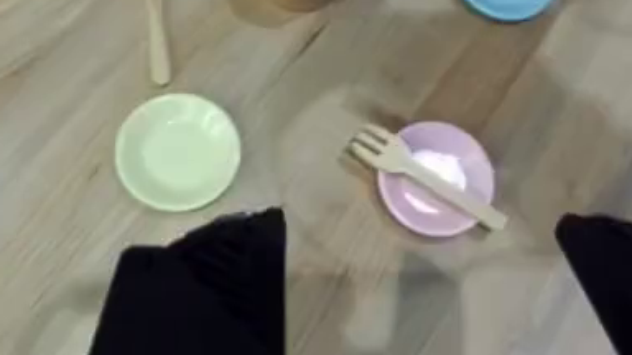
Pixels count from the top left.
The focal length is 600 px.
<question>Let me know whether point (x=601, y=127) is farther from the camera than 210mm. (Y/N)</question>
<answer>Y</answer>
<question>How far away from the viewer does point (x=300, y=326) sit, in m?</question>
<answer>0.38m, roughly.</answer>
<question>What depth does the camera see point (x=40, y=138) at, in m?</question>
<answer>0.38m or so.</answer>
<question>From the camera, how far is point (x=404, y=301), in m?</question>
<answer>Point (x=404, y=301) sits about 0.39m away.</answer>
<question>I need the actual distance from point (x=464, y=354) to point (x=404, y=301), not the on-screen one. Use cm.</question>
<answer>roughly 5cm</answer>
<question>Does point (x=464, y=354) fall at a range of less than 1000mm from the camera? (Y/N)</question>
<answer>Y</answer>
